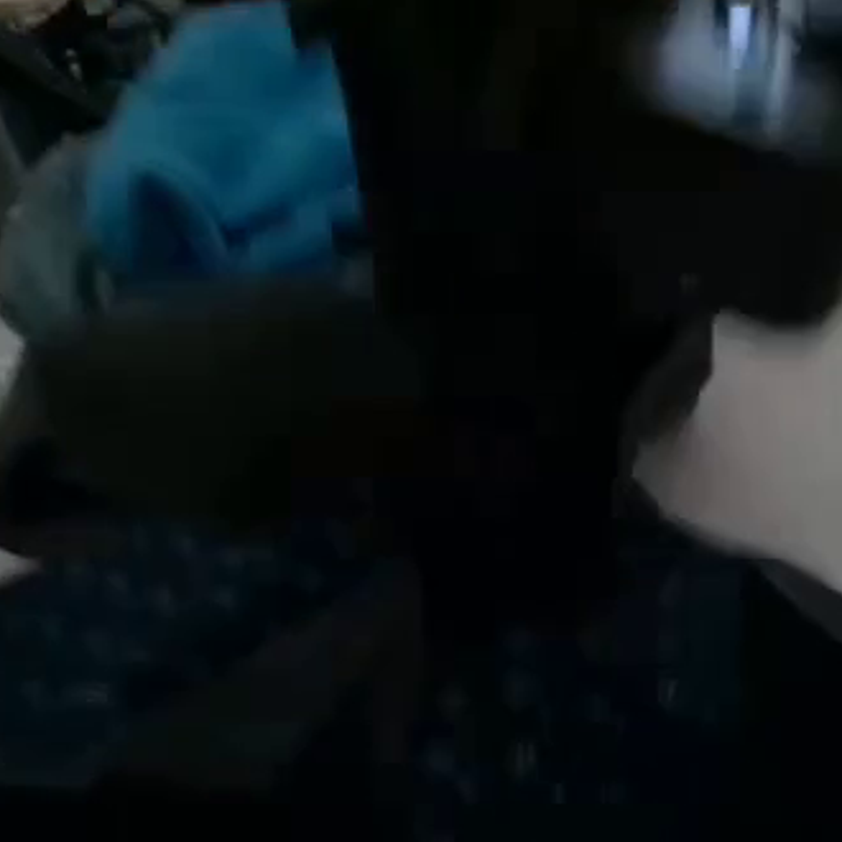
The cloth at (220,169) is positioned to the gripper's left.
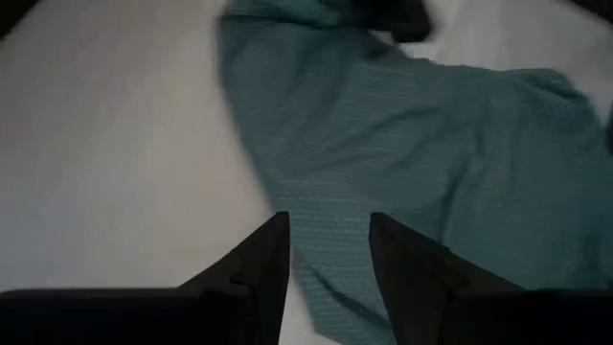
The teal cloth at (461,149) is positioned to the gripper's right.
